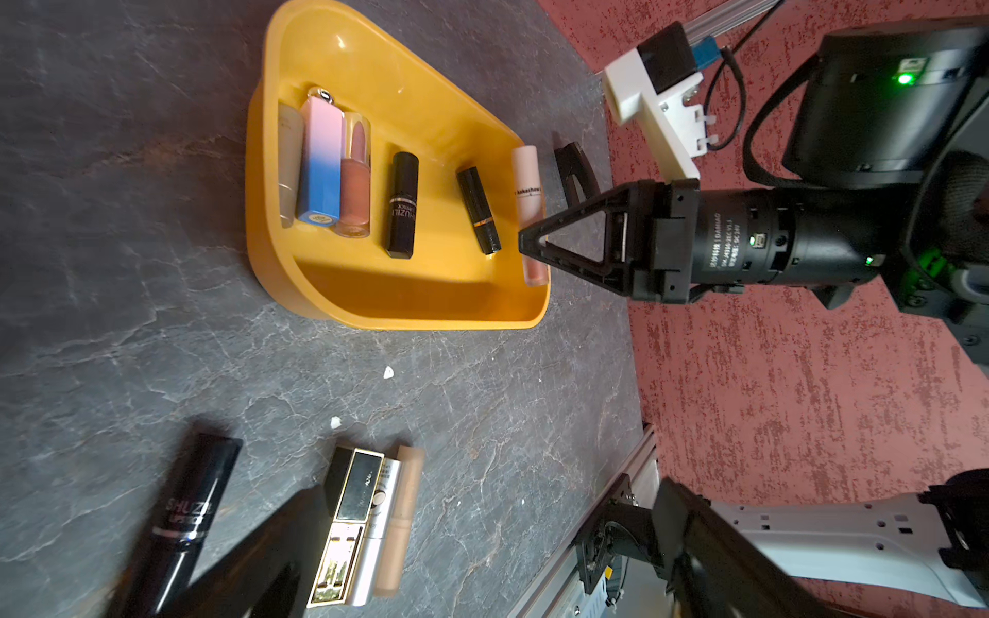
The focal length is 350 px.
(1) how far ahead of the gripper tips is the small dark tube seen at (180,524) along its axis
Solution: 0.034 m in the pointing direction.
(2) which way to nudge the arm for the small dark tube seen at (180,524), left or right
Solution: Left, that's it.
